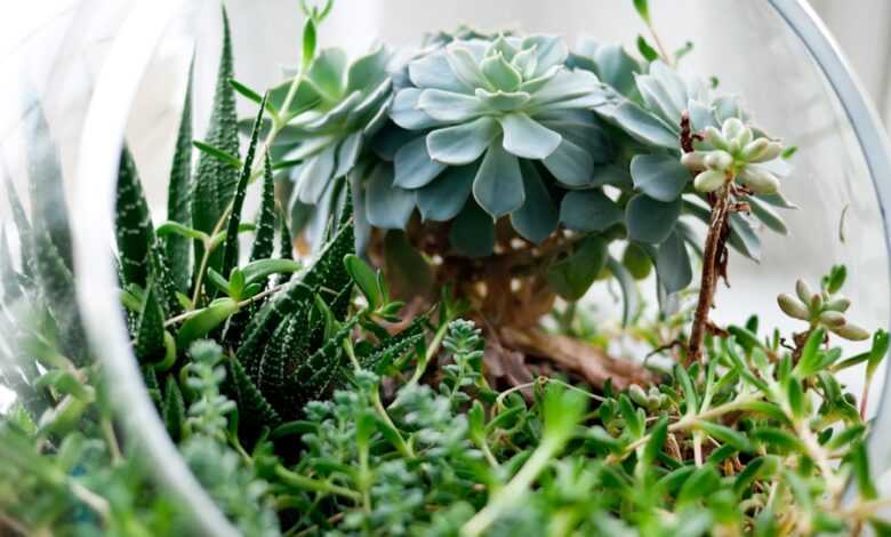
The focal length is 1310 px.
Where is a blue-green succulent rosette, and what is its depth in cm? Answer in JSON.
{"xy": [661, 160], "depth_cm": 37.8}
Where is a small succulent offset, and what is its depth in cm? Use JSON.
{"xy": [331, 125], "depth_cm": 40.1}
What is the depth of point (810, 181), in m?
0.41
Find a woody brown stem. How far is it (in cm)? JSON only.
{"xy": [709, 271], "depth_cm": 36.1}
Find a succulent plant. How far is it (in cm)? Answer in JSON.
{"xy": [491, 134], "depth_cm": 37.9}
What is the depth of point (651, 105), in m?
0.38
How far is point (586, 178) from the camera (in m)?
0.38
